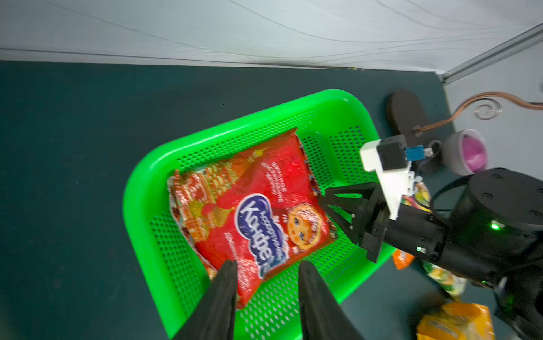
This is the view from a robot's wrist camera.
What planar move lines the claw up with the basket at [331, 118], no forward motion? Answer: Right by 114 millimeters and up by 3 millimeters
